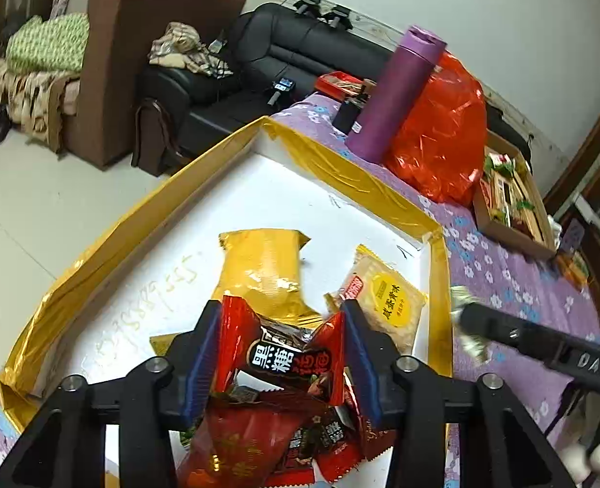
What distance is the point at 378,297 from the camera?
0.680 feet

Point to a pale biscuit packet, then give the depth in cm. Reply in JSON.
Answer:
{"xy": [381, 297], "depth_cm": 20.9}

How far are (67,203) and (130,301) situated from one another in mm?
1228

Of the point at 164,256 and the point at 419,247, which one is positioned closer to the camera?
the point at 164,256

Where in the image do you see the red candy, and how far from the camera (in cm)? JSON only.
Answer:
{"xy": [281, 358], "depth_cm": 10.2}

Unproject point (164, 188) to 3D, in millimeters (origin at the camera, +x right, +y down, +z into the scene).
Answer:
(-84, -34, 169)

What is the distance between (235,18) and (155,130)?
0.858 meters

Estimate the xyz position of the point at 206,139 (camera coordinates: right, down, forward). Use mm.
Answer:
(-354, -395, 1046)

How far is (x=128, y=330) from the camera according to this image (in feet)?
0.471

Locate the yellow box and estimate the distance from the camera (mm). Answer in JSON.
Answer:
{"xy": [344, 173], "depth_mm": 299}

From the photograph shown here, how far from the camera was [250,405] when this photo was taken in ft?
0.370

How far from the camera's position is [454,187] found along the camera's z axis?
0.420 meters

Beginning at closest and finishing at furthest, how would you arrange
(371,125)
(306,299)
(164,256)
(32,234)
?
(164,256), (306,299), (371,125), (32,234)

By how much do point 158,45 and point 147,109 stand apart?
0.281 meters

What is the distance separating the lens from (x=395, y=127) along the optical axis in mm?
384

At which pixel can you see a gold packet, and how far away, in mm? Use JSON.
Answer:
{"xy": [264, 270], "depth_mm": 173}

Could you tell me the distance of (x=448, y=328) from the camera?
0.205 m

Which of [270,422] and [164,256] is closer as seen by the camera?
[270,422]

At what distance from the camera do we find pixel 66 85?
2.890 feet

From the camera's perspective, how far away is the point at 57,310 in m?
0.105

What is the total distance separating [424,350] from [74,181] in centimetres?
145.6
